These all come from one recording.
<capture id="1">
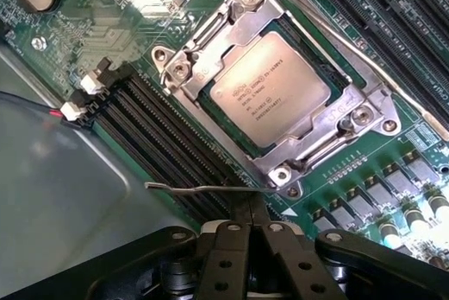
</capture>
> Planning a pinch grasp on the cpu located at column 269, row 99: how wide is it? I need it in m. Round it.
0.04 m
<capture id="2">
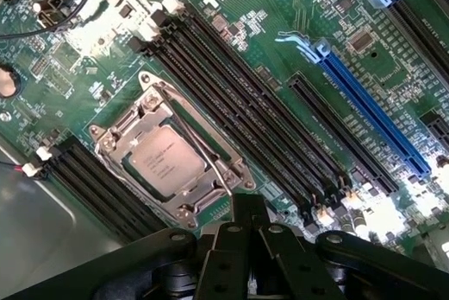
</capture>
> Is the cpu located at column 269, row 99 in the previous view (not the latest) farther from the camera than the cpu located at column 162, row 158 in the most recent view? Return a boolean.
False
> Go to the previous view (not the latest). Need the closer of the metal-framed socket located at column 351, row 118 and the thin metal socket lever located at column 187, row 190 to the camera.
The metal-framed socket
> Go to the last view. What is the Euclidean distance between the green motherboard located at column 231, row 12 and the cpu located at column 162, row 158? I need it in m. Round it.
0.10 m
